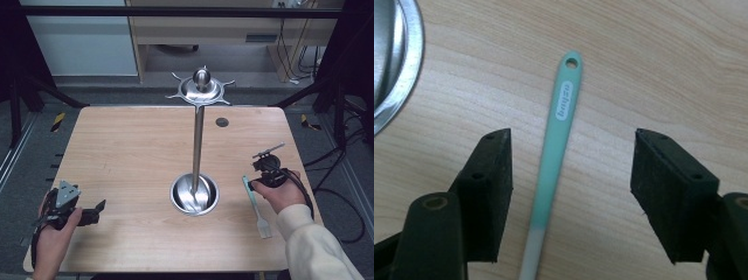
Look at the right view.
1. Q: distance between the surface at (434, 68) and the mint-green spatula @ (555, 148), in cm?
9.0 cm.
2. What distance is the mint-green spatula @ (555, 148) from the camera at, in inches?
6.9 in.
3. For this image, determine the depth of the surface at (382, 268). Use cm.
6.0 cm.
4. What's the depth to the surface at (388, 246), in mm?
63 mm.
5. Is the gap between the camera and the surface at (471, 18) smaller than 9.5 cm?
No.
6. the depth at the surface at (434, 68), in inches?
7.0 in.
